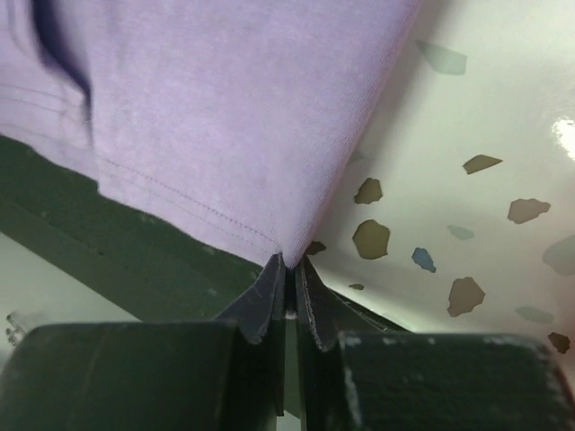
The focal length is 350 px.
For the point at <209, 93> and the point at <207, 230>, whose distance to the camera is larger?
point at <207, 230>
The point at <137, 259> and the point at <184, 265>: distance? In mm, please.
35
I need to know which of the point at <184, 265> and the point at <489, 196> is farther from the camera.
point at <184, 265>
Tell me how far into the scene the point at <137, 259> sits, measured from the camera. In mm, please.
206
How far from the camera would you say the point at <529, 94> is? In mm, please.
92
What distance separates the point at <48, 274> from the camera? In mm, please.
271
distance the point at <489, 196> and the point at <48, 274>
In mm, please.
303
